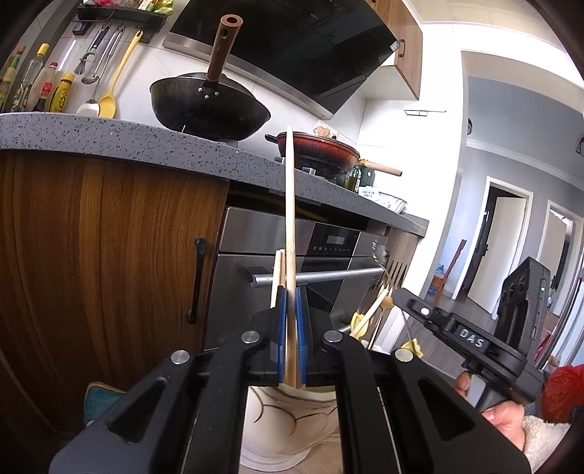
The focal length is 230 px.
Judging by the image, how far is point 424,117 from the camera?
38.06 inches

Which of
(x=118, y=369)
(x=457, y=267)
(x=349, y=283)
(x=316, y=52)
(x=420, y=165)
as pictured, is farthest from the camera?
(x=457, y=267)

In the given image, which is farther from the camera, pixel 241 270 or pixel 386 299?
pixel 241 270

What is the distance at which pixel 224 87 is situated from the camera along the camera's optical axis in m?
0.38

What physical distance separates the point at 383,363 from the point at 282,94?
1084 millimetres

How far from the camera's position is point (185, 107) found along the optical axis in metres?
0.40

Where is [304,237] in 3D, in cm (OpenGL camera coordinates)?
(3.1, 0.4, -45.6)

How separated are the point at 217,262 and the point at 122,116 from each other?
2.222ft

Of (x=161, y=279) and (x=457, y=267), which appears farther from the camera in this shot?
(x=457, y=267)

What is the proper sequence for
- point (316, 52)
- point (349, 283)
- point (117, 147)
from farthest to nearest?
point (316, 52) > point (349, 283) > point (117, 147)

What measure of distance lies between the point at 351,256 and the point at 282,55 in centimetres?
83.1

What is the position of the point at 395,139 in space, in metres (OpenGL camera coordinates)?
(0.622, 0.579, -1.112)

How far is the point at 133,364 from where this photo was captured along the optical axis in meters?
0.28

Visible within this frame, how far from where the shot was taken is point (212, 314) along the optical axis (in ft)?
1.22

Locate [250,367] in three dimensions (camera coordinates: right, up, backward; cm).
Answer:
(-1.3, -4.4, -6.8)

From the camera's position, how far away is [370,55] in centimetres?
76.3

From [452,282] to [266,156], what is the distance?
339.9cm

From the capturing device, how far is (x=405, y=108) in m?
1.05

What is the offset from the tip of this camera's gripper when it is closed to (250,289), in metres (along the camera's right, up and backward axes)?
(-0.071, -0.060, -0.281)

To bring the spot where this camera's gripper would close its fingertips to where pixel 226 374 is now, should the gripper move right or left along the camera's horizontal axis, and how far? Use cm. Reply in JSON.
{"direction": "left", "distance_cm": 1.9}

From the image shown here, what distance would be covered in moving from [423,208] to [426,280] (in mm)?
380

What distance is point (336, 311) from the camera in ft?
2.18

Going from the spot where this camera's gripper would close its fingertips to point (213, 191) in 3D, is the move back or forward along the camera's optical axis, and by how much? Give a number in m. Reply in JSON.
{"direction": "forward", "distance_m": 0.175}

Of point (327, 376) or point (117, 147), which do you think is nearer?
point (327, 376)

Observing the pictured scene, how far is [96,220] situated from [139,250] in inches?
2.99

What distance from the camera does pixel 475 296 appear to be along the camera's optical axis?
9.507 ft

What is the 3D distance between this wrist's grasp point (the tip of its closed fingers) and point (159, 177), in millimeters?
233
